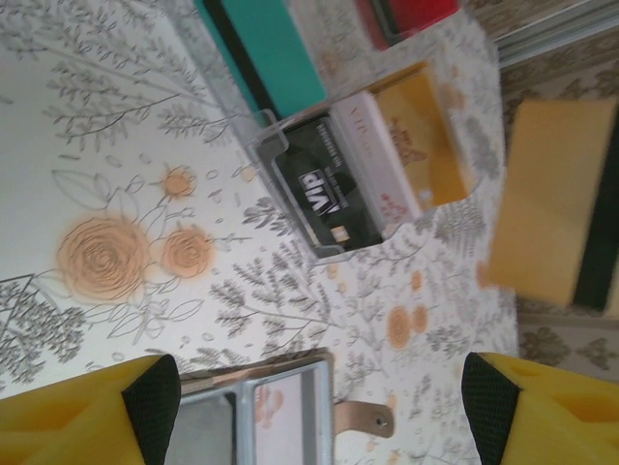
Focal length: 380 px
**Question:** Tell me how far it is between the surface at (33, 418) and the surface at (39, 15). Round it.
**Answer:** 18 centimetres.

**Question:** Tell me how far it is between the black VIP card @ (329, 189) and the teal card @ (266, 49). Round it.
**Answer:** 9 centimetres.

**Question:** Tell me how far it is between the surface at (383, 397) and the blurred yellow block @ (556, 214). Round it.
**Answer:** 23 centimetres.

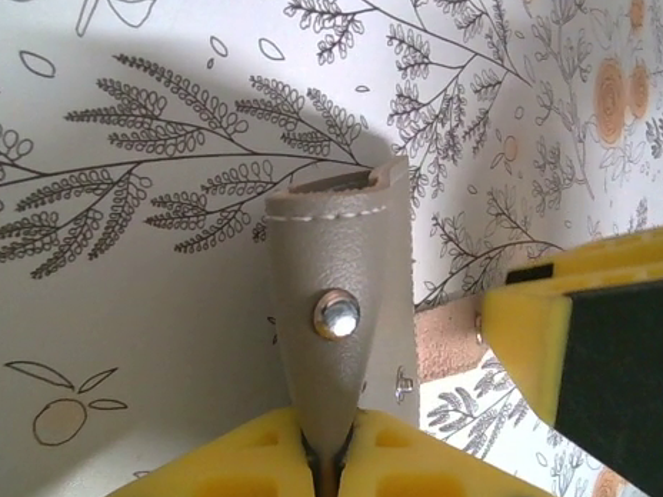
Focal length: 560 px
**Question:** Tell me how far it is between the surface at (375, 13) and the card holder @ (332, 307). Round it.
**Answer:** 9 centimetres.

**Question:** Tell me how far it is between the surface at (90, 42) and the surface at (635, 356). Round it.
**Answer:** 13 centimetres.

**Question:** Tell me how far it is between the surface at (59, 134) and the surface at (2, 460). Round it.
**Answer:** 5 centimetres.

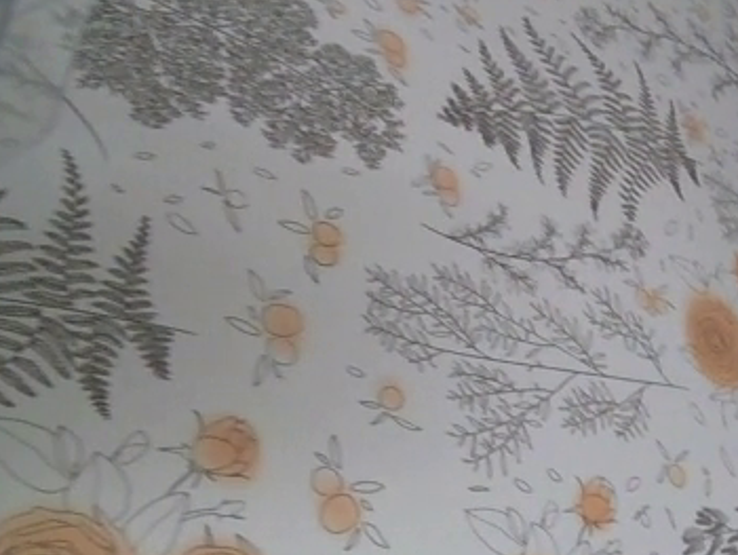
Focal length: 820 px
**Question:** Tell me how far it is between the surface at (26, 96) and the surface at (496, 414). Round it.
**Answer:** 17 centimetres.

**Question:** Tell me how far it is between the surface at (473, 494) and the surface at (47, 81). Round it.
**Answer:** 17 centimetres.

**Question:** Tell me how far it is between the surface at (593, 389) and the surface at (17, 43). Round it.
**Answer:** 22 centimetres.

